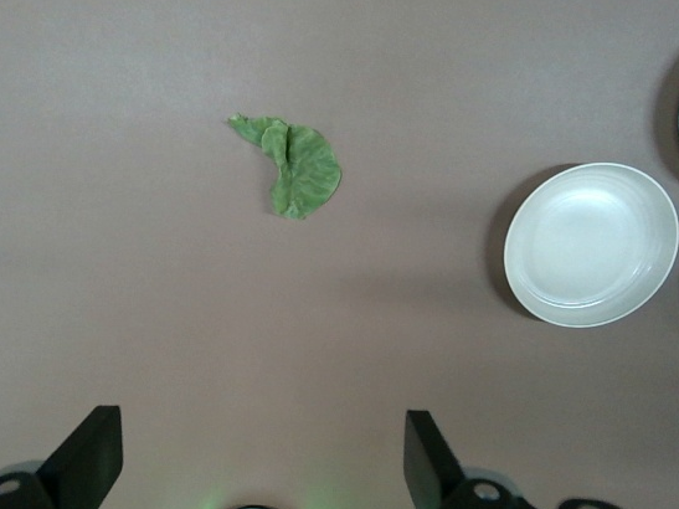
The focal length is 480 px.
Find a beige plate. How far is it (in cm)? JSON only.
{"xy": [590, 242], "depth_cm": 57.0}
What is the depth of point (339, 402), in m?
0.645
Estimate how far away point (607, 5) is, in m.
0.516
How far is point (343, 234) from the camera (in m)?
0.590
